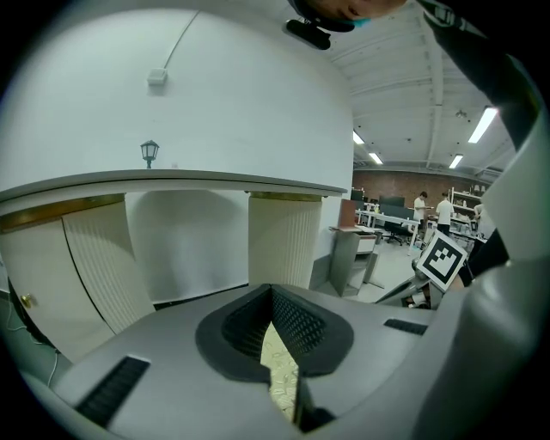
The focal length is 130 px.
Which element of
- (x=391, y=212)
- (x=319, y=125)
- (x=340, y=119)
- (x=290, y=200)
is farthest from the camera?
(x=391, y=212)

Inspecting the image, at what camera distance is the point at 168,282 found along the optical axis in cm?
56.2

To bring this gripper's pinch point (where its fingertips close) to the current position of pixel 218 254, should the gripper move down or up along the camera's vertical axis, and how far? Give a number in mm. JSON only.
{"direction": "down", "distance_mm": 150}

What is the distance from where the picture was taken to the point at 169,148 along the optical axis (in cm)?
46.5

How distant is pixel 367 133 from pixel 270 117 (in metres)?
3.542

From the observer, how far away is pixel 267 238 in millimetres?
410

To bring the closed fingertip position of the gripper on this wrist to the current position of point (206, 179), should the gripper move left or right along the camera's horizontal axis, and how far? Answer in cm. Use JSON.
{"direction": "left", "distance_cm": 10.6}

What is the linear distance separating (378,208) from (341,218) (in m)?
2.185

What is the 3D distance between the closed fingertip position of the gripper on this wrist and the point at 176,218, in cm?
65.9

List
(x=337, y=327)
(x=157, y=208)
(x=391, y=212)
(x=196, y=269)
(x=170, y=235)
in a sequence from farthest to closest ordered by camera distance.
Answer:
(x=391, y=212) → (x=196, y=269) → (x=170, y=235) → (x=157, y=208) → (x=337, y=327)

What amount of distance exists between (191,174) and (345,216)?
1.579 meters

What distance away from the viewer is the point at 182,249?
0.593 m

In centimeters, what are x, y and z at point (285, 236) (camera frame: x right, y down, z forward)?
(3.8, 5.1, 39.2)

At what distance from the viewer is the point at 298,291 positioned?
0.302 ft

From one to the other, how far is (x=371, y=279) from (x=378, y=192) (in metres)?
4.779

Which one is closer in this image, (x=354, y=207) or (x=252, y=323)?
(x=252, y=323)

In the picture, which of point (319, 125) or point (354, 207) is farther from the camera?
point (354, 207)

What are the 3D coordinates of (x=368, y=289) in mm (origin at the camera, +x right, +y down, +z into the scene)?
(1170, 853, 1279)

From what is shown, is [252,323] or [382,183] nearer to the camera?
[252,323]

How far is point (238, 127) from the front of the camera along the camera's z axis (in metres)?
0.624

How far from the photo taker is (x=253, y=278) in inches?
19.61

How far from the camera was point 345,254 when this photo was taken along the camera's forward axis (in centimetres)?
122.2

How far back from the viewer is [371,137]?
2.720 meters

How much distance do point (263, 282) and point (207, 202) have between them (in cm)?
47.8

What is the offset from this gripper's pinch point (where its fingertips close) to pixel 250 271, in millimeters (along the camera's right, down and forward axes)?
(-104, 165, 410)

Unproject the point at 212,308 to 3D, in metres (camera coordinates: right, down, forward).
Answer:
(-0.037, 0.054, 0.067)

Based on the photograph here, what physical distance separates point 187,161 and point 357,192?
3668mm
